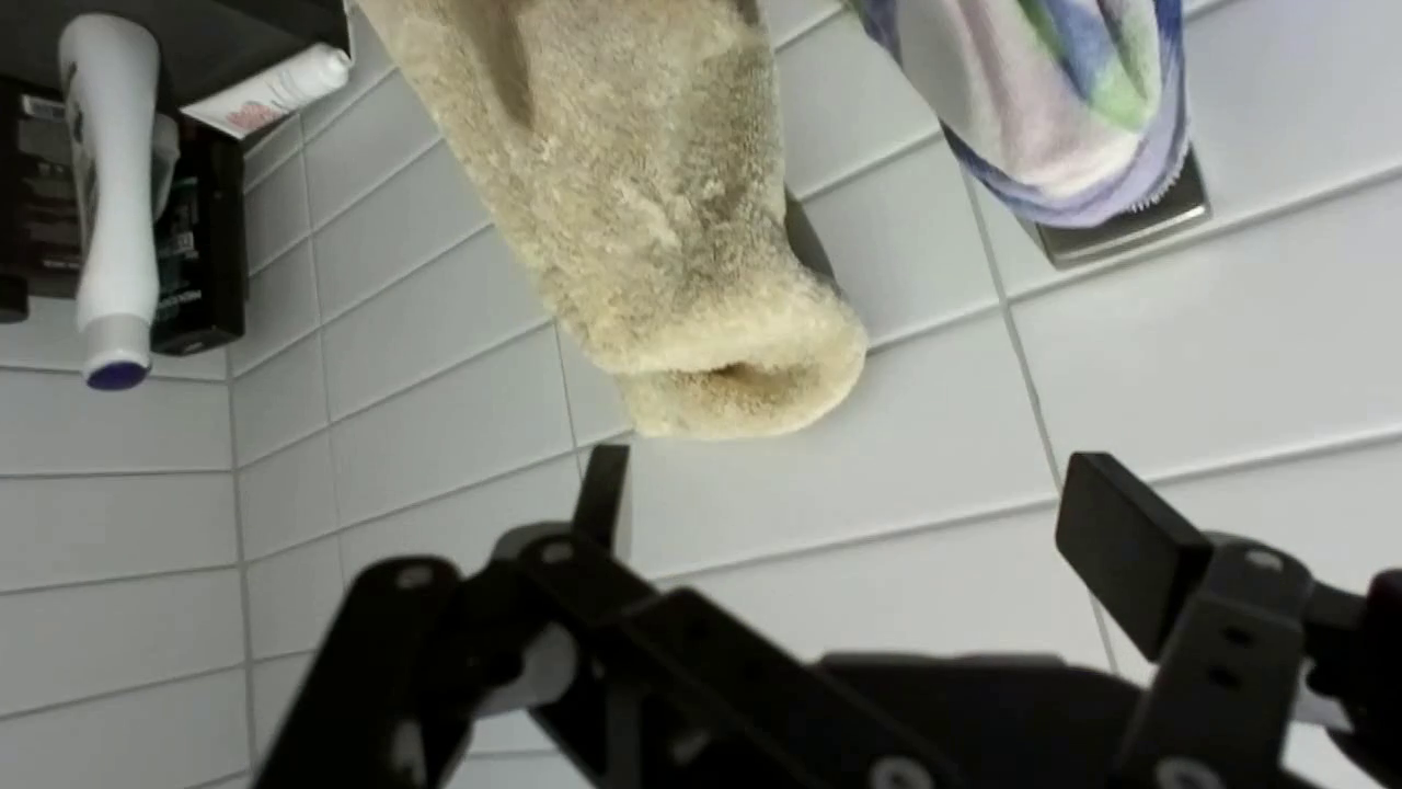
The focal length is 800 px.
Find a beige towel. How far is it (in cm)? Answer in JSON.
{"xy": [646, 187], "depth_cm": 27.8}
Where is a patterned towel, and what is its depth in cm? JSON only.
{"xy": [1079, 110], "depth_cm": 19.9}
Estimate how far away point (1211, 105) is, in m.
0.261
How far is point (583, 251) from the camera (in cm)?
27.4
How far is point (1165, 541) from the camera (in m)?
0.126
